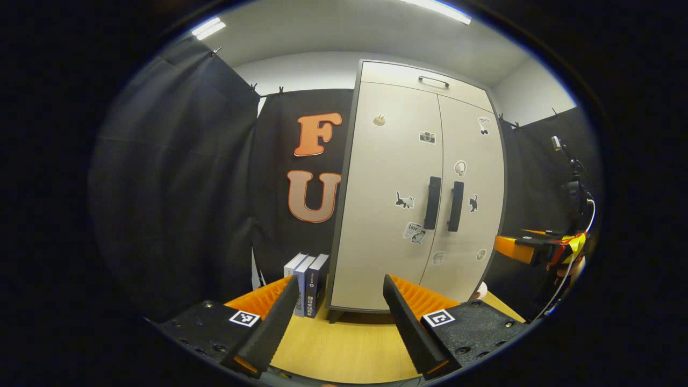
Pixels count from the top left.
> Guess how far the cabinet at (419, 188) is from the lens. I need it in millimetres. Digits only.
403
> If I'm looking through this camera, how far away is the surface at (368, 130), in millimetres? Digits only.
423
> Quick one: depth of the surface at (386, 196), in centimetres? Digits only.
42.0
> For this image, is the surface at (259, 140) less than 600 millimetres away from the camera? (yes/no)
No.
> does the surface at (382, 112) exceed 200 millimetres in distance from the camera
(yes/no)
Yes.
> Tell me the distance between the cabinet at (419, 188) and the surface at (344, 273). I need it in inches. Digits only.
12.9
